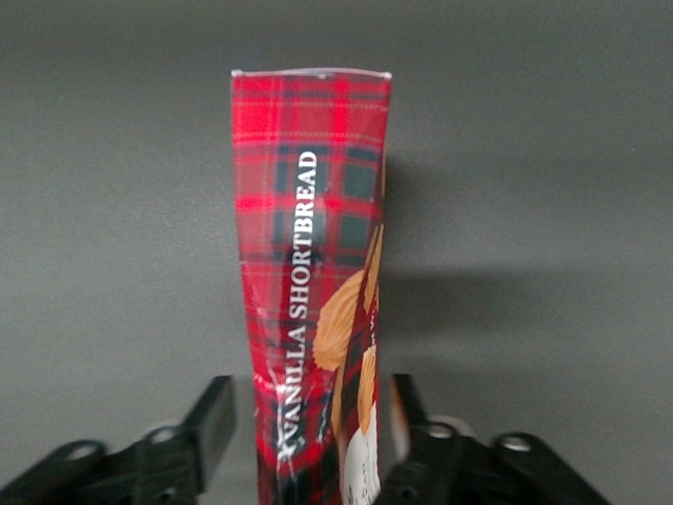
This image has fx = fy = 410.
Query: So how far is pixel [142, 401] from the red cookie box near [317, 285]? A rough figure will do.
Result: approx. 0.16 meters
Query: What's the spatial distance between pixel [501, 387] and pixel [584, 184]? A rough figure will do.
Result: approx. 0.11 meters
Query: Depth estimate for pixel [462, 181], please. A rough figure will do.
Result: approx. 0.21 meters
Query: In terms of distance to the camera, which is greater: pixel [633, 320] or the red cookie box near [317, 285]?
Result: pixel [633, 320]
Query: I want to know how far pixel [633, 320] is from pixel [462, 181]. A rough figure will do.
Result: approx. 0.11 meters
